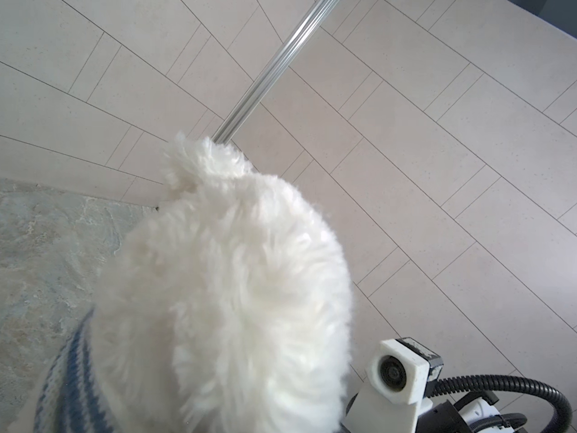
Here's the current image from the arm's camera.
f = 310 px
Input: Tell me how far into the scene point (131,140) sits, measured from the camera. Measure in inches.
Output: ~28.4 in
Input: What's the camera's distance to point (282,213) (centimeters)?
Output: ~7.7 cm
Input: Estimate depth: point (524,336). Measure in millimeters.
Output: ~641 mm
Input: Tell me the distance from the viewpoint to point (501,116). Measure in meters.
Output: ~0.694 m
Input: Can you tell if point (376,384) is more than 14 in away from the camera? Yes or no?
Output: No
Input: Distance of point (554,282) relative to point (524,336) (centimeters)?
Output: ~11.3 cm
